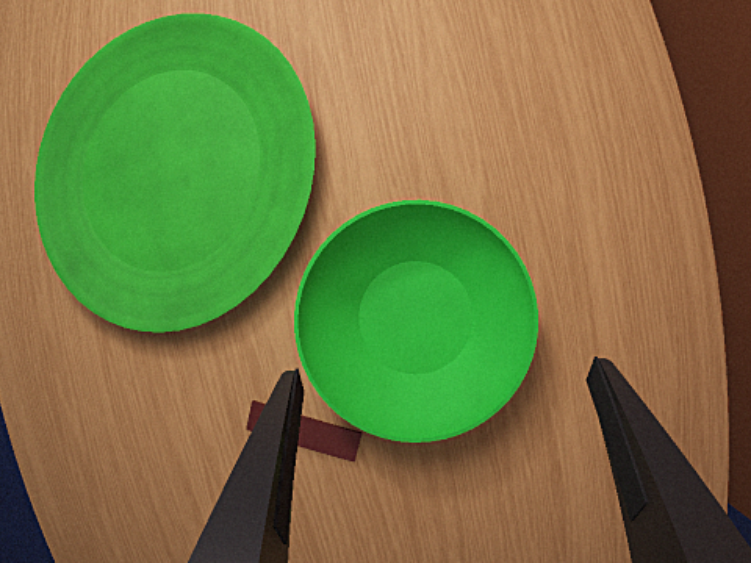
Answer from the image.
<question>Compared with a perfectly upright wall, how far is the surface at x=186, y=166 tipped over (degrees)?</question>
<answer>roughly 90°</answer>
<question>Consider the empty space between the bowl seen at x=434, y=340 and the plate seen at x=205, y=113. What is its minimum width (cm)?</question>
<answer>roughly 3.2 centimetres</answer>
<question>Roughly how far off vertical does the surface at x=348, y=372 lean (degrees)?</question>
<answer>roughly 49°</answer>
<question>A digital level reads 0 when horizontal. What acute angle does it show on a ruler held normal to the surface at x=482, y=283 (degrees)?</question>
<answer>roughly 53°</answer>
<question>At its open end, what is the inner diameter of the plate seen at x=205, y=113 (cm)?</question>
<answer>roughly 24.4 centimetres</answer>
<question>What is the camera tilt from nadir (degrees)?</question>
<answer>roughly 4°</answer>
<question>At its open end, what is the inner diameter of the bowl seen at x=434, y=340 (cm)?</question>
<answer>roughly 14.9 centimetres</answer>
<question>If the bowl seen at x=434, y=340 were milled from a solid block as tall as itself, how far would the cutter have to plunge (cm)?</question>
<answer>roughly 3.6 centimetres</answer>
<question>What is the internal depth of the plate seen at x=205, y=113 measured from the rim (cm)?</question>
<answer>roughly 1.5 centimetres</answer>
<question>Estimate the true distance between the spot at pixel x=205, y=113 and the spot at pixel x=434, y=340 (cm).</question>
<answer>roughly 24.1 centimetres</answer>
